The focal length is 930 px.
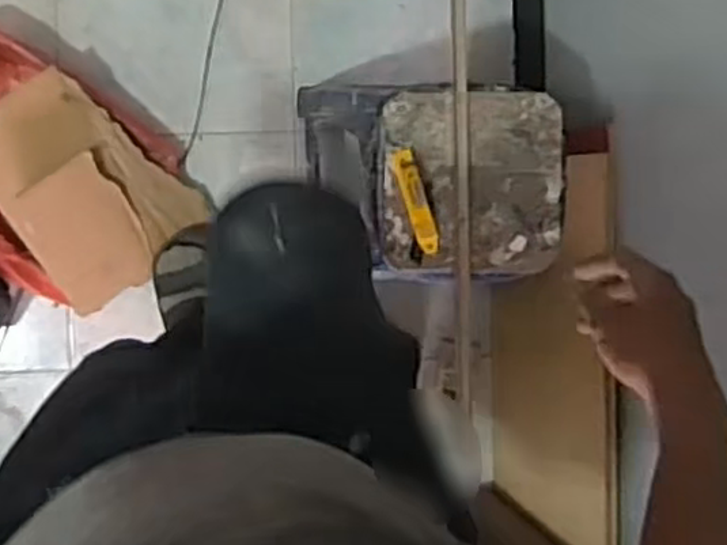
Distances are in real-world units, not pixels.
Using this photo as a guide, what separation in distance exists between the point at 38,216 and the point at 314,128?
1.544ft

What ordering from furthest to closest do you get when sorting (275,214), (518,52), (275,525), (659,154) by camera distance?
(518,52)
(659,154)
(275,214)
(275,525)

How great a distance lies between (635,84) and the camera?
1.205 m

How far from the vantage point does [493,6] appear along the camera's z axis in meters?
1.672

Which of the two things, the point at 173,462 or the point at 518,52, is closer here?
the point at 173,462

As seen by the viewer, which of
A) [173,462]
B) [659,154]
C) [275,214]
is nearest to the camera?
[173,462]

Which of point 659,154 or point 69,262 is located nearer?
point 659,154

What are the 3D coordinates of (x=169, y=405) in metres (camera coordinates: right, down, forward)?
(-0.150, 0.102, 0.709)

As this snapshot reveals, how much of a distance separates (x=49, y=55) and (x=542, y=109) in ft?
2.867

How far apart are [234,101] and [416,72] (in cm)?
32.7

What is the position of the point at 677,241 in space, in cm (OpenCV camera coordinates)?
(34.6, -3.7, 110.9)

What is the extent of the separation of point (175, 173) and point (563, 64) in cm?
63.9

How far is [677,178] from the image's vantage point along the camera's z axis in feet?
3.609

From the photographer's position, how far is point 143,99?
5.234 ft

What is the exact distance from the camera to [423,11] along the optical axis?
163.1 cm

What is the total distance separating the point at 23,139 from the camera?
1390 mm

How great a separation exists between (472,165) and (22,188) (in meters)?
0.702

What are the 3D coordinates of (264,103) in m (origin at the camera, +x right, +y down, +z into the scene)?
(-0.177, -0.298, 1.630)

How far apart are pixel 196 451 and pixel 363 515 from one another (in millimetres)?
110

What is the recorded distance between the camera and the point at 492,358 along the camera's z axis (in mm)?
1747

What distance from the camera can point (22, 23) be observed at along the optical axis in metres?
1.542

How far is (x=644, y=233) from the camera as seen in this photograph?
118.5 cm

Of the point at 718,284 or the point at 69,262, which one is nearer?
the point at 718,284
